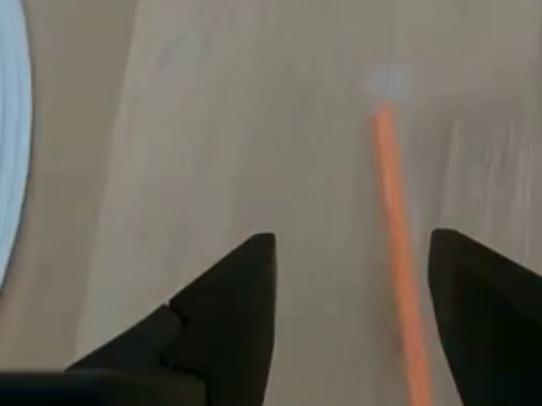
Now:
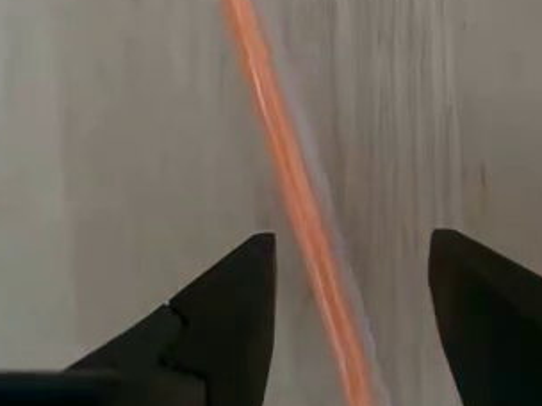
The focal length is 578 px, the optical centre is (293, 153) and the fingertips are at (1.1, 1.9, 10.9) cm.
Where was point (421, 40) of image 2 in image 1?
[509, 171]
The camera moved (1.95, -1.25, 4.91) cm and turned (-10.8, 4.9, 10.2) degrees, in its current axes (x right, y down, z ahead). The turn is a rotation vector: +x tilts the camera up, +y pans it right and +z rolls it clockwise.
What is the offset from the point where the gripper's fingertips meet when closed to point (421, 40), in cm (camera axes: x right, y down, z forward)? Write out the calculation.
Match in image 1: (509, 171)
Lens distortion: small
With the camera's turn undone = (509, 171) rotated by (10.8, -4.9, -10.2) degrees = (448, 29)
Parallax in x = 448 − 421 = 27 px
Pixels from centre = 448 − 293 = 155 px
Depth = (focal length × move right − pixels from centre × move ahead) / parallax = (578 × 1.95 − 155 × 4.91) / 27 = (1127.1 − 761.05) / 27 = 366.05 / 27 = 13.6 cm
Right of the camera = (x − centre x) × depth / focal length = (421 − 293) × 13.6 / 578 = 3.0 cm
Down from the camera = (y − centre y) × depth / focal length = (40 − 153) × 13.6 / 578 = -2.7 cm
Offset = (right, down, depth) − fingertips = (3.0, -2.7, 13.6) − (1.1, 1.9, 10.9) = (1.9, -4.6, 2.7) cm
Would the fingertips close on that exact spot? no
